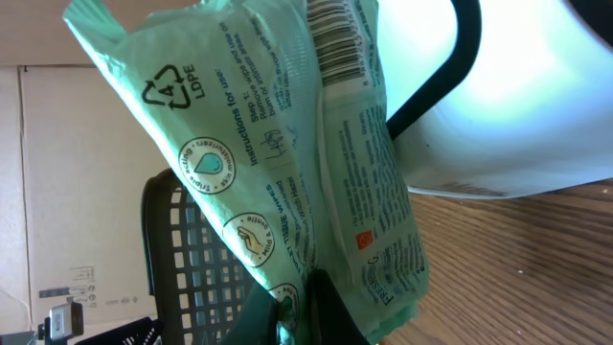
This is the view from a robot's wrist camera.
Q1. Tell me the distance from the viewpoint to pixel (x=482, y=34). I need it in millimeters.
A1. 63 millimeters

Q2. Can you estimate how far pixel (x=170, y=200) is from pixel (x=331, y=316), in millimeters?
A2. 506 millimeters

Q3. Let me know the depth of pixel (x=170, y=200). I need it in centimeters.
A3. 51.6 centimeters

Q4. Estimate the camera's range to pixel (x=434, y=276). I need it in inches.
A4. 7.4 inches

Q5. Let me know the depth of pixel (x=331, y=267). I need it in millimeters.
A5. 96 millimeters

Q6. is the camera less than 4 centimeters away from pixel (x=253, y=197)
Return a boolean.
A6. False

